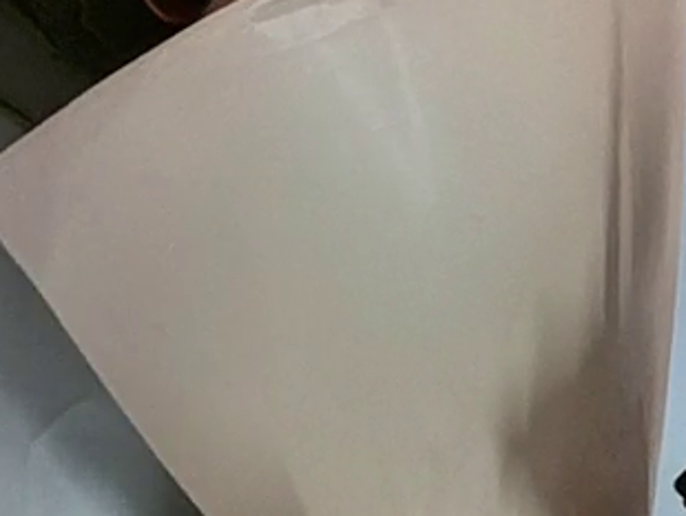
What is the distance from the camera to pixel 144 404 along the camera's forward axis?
0.12m

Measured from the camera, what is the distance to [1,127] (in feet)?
0.41

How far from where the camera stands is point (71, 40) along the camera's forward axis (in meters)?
0.13

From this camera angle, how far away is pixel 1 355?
12.5 centimetres

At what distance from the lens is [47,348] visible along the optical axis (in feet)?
0.43

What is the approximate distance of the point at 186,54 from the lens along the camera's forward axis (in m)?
0.10

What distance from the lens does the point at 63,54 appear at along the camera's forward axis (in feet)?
0.44

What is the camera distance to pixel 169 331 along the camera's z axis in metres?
0.12

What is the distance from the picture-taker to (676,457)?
0.36 meters
